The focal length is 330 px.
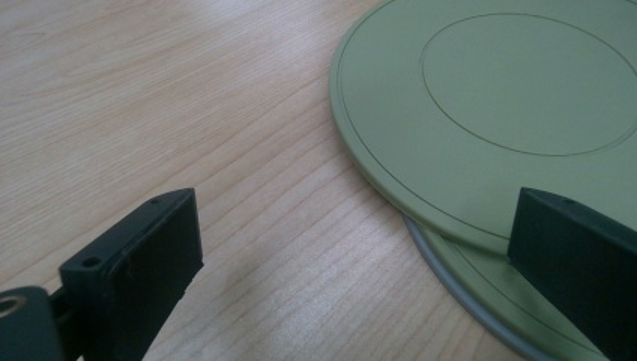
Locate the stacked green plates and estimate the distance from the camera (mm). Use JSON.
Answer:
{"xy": [481, 97], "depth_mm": 116}

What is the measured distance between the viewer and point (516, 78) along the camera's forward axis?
12.1 cm

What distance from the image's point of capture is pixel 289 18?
189 millimetres

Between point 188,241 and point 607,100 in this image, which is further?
point 607,100

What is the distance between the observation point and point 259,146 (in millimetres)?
142

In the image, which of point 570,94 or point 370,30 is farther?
point 370,30

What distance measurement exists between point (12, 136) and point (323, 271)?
16.3 centimetres

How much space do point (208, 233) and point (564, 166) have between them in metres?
0.121

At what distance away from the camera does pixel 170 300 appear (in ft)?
0.238

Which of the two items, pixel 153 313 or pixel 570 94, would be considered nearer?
pixel 153 313

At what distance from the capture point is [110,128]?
153mm

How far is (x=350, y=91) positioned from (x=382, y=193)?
0.040 m

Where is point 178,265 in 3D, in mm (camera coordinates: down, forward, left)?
(20, 75, 33)

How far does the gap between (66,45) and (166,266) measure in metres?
0.192

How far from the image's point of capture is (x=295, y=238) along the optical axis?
0.119 metres

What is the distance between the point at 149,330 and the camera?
0.066m

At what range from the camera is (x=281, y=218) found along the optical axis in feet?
0.405

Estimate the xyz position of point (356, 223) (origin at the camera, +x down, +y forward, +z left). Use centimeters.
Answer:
(1.6, 12.1, -1.4)
